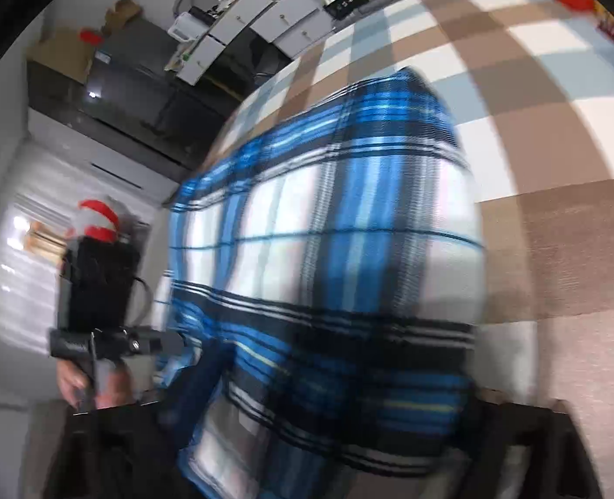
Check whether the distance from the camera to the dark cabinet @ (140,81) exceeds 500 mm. Yep
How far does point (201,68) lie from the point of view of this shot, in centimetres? Approximately 121.6 cm
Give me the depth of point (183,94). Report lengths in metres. Approximately 1.430 m
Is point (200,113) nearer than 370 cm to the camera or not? Yep
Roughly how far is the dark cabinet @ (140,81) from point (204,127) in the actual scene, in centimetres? Approximately 63.6 cm
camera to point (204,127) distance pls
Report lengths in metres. Approximately 1.730 m
